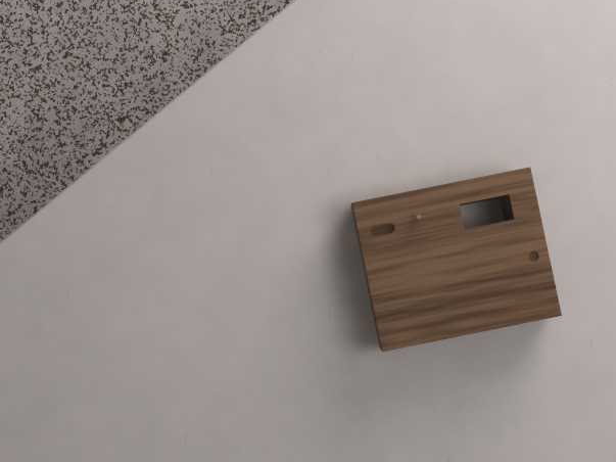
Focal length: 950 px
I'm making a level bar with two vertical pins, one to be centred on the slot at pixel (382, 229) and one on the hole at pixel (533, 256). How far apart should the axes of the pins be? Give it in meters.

0.124

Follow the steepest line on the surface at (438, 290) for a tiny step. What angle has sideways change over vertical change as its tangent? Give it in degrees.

90

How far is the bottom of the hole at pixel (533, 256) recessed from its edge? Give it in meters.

0.004

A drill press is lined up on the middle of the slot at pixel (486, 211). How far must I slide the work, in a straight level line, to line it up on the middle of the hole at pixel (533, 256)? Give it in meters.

0.052

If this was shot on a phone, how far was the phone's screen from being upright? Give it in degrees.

88

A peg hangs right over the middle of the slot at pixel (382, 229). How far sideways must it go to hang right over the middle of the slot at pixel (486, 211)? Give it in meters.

0.086

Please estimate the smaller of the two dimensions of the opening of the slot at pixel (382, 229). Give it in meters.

0.008

